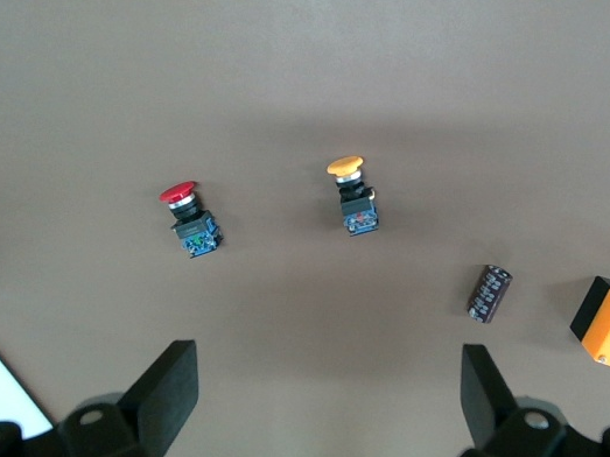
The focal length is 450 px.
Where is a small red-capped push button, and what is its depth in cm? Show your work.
Position in the image: (180, 191)
Endpoints: (162, 201), (195, 184)
Apparent size = sqrt((195 - 162)**2 + (201 - 184)**2) = 37 px
Physical size ~ 3.8 cm
Depth = focal length * physical size / apparent size = 450 * 3.8 / 37 = 46.2 cm
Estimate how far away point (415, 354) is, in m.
0.561
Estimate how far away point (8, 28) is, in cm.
45.7
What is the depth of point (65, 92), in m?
0.474
